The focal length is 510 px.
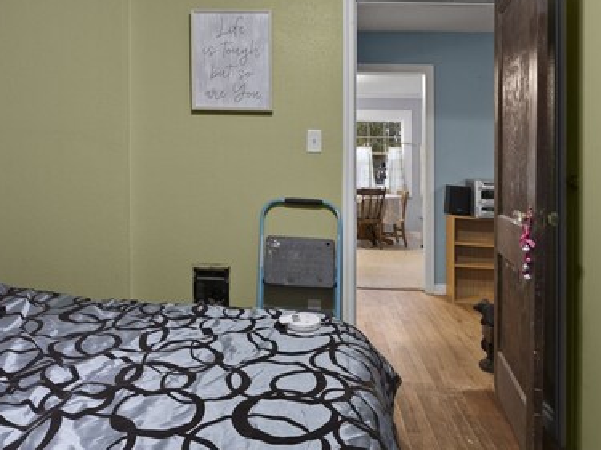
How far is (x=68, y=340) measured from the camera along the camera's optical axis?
1.32 m

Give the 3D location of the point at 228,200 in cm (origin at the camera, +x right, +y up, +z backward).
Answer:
(-37, 13, -260)

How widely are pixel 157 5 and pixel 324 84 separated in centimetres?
93

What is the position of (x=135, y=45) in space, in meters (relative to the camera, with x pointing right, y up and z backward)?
(-0.84, 0.91, -2.50)

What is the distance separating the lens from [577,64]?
203 centimetres

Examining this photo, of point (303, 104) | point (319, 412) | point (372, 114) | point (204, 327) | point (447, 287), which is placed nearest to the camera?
point (319, 412)

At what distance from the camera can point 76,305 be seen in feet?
5.29

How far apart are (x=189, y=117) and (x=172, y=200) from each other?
0.43 m

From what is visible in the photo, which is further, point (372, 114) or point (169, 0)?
point (372, 114)

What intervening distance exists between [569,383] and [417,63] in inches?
127

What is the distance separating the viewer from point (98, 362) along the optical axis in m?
1.17

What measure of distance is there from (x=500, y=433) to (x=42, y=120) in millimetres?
2518

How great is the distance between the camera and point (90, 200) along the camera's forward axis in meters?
2.47

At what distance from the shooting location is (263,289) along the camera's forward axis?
252cm

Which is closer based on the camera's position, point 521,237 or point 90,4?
point 521,237

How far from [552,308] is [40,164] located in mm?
2406

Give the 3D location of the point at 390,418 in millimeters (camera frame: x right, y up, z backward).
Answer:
(207, -454, -1266)

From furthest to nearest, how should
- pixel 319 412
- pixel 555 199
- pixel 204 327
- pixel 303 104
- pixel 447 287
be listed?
1. pixel 447 287
2. pixel 303 104
3. pixel 555 199
4. pixel 204 327
5. pixel 319 412

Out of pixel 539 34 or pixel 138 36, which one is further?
pixel 138 36

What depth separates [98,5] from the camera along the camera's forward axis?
238 centimetres

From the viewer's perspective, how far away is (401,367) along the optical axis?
9.82ft

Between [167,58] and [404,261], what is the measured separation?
4379mm

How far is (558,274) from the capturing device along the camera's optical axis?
2191mm
